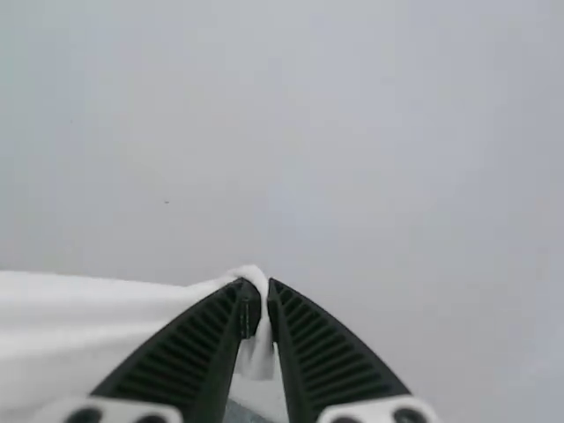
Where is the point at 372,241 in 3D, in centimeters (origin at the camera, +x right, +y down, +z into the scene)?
(6.8, 2.5, 33.2)

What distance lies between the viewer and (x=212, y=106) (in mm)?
298

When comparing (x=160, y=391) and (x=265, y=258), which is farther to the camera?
(x=265, y=258)

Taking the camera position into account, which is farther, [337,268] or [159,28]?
[337,268]

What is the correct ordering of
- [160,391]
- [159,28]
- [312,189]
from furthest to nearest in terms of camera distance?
[312,189], [159,28], [160,391]

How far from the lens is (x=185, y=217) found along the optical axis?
311 mm

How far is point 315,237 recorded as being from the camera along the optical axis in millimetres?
331

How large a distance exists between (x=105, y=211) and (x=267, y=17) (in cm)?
18.9

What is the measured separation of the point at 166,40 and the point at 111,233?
150mm

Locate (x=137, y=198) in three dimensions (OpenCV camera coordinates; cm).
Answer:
(-11.6, -1.0, 30.3)

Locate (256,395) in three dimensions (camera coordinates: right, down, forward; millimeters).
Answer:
(-36, 190, 412)

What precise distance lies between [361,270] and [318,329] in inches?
9.74

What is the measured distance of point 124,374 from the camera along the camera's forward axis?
0.270ft

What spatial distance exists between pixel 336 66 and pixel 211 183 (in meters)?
0.128

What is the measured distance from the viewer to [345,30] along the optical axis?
0.290 metres

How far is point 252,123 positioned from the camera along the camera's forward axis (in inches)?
11.94

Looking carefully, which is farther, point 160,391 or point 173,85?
point 173,85

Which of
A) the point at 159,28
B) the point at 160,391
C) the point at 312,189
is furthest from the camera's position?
the point at 312,189

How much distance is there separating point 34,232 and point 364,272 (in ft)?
0.875

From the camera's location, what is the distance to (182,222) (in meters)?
0.312

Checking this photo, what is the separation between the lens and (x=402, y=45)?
0.290 metres

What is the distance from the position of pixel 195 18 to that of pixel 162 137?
0.285 feet

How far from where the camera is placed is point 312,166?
12.25 inches
